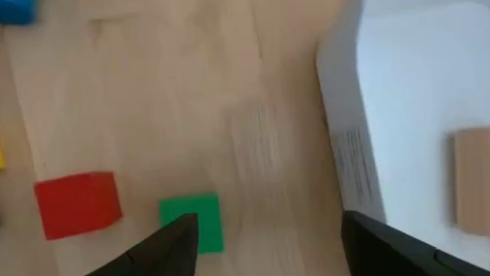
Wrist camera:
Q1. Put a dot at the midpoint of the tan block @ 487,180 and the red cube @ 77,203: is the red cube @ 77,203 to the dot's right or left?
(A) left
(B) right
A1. (A)

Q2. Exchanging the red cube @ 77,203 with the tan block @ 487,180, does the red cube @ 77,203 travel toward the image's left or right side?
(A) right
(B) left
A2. (A)

